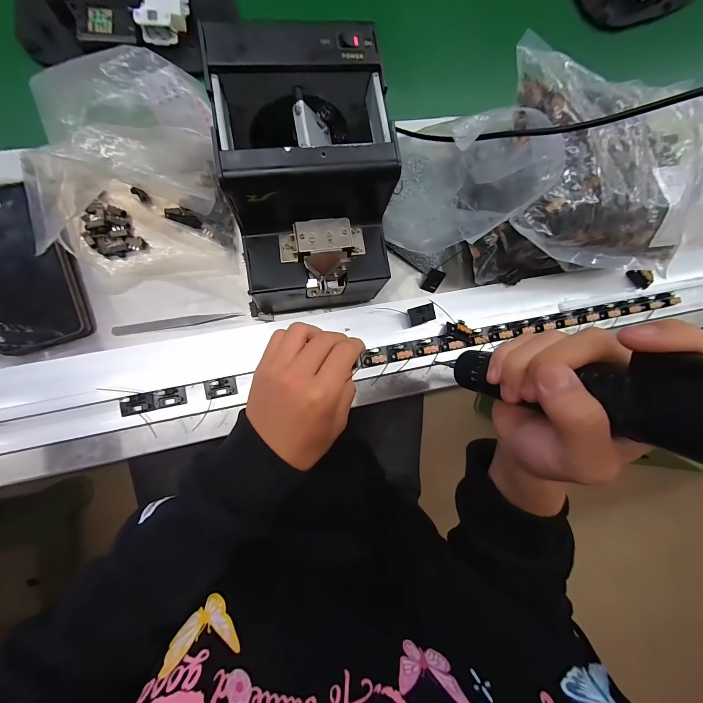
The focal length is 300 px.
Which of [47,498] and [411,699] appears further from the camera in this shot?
[47,498]

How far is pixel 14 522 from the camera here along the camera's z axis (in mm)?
795

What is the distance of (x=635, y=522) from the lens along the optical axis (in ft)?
5.165

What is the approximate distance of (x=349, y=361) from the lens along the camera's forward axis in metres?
0.238

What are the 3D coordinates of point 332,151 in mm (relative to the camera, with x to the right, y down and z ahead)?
(-14, -140, 211)

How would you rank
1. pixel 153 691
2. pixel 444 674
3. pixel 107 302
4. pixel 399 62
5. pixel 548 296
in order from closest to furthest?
pixel 153 691
pixel 444 674
pixel 107 302
pixel 548 296
pixel 399 62

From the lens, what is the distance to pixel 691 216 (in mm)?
384

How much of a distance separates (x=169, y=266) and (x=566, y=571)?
48.8 centimetres

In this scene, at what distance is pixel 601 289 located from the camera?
36.5 cm

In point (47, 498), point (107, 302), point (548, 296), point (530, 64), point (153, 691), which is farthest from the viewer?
point (47, 498)

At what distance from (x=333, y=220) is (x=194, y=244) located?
0.601 feet

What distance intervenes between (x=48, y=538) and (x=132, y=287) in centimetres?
102.1

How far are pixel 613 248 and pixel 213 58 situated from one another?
1.278ft

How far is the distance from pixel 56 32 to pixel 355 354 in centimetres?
50.1

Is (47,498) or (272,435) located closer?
(272,435)

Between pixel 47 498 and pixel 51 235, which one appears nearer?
pixel 51 235

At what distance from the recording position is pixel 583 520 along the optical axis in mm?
1726

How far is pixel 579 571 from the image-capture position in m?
1.698

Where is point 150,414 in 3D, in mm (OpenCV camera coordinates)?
(-189, 59, 284)

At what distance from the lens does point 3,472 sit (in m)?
0.290

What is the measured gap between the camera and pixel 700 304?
1.317ft

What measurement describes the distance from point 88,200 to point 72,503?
1018 millimetres

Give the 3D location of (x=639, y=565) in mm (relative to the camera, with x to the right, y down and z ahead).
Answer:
(1445, 1076, 1515)
